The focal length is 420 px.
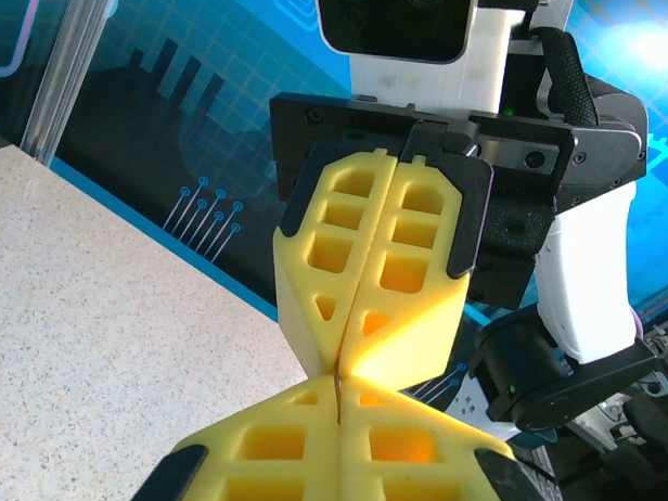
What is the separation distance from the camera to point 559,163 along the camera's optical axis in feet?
0.45

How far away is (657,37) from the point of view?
542 mm

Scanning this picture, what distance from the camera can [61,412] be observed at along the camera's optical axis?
18.49 inches

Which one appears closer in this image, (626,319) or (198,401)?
(626,319)

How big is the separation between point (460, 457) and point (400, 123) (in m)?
0.10

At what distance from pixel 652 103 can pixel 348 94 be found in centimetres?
42.5

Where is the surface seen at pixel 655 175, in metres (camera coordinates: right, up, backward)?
(0.480, 0.113, -0.622)

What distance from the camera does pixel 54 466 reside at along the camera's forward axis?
0.43 metres

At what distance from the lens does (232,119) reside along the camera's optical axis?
683 millimetres

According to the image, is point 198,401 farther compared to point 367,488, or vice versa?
point 198,401

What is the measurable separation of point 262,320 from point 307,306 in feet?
2.30

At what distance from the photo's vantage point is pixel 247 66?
64.0 centimetres

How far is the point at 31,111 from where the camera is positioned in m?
0.69

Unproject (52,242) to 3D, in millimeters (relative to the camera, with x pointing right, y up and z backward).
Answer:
(-416, 12, -618)

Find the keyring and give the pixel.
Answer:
(338,383)

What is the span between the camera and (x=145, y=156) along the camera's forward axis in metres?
0.74

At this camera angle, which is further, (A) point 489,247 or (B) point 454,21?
(A) point 489,247

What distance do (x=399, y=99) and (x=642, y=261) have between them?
73.0cm
